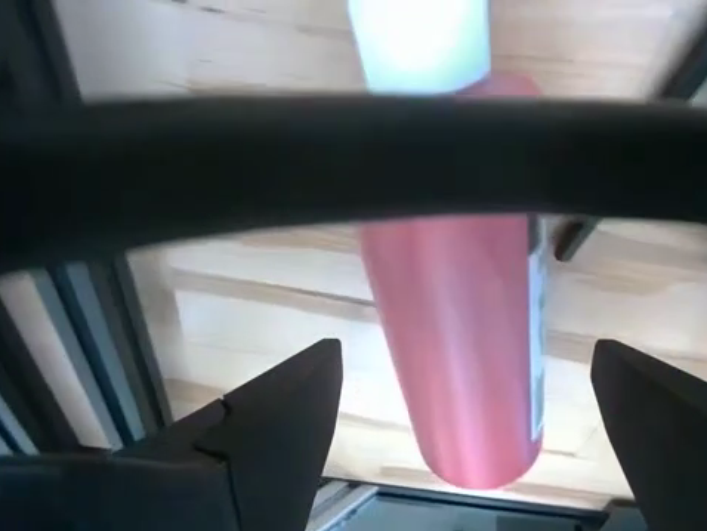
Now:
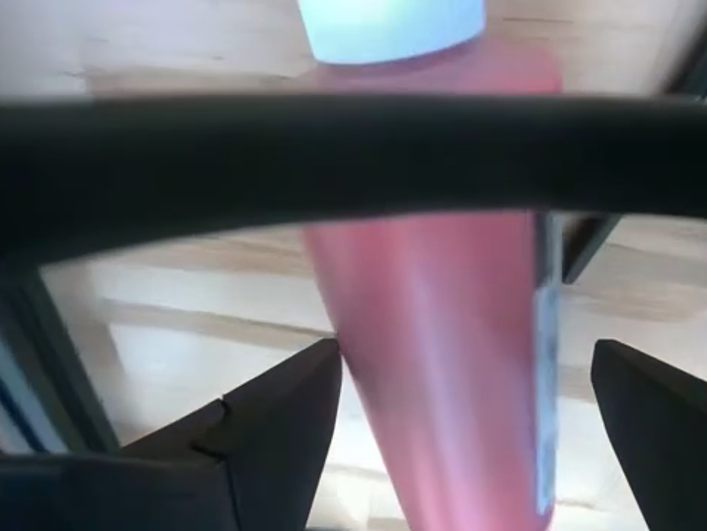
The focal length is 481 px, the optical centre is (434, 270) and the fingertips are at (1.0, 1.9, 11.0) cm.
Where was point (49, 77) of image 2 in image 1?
[151, 85]
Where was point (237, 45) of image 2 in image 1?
[312, 67]
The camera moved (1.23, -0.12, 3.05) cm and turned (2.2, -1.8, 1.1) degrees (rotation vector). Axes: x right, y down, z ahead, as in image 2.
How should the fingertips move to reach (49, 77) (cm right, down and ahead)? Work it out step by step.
Match in image 1: (151, 85)
Lens distortion: small
Corrected for the turn = (151, 85) rotated by (-2.2, 1.8, -1.1) degrees = (171, 114)
Parallax in x = 171 - 49 = 122 px
Pixels from centre = 171 - 434 = -263 px
Depth = (focal length · move right - pixels from centre · move ahead) / parallax = (481 · 1.23 - (-263) · 3.05) / 122 = (591.63 - (-802.15)) / 122 = 1393.78 / 122 = 11.4 cm
Right of the camera ≈ -9.3 cm
Down from the camera ≈ -4.6 cm
From the fingertips = (right, down, depth) - fingertips = (-9.3, -4.6, 11.4) - (1.0, 1.9, 11.0) = (-10.3, -6.5, 0.4) cm
Is that point where the fingertips would close? no
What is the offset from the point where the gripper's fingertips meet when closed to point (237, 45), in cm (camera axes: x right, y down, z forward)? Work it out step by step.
Match in image 1: (312, 67)
Lens distortion: small
Corrected for the turn = (312, 67) rotated by (-2.2, 1.8, -1.1) degrees = (326, 92)
Parallax in x = 326 - 237 = 89 px
Pixels from centre = 326 - 434 = -108 px
Depth = (focal length · move right - pixels from centre · move ahead) / parallax = (481 · 1.23 - (-108) · 3.05) / 89 = (591.63 - (-329.4)) / 89 = 921.03 / 89 = 10.3 cm
Right of the camera = (x - centre x) · depth / focal length = (237 - 434) · 10.3 / 481 = -4.2 cm
Down from the camera = (y - centre y) · depth / focal length = (45 - 270) · 10.3 / 481 = -4.8 cm
From the fingertips = (right, down, depth) - fingertips = (-4.2, -4.8, 10.3) - (1.0, 1.9, 11.0) = (-5.2, -6.7, -0.7) cm
Is that point where the fingertips would close? no
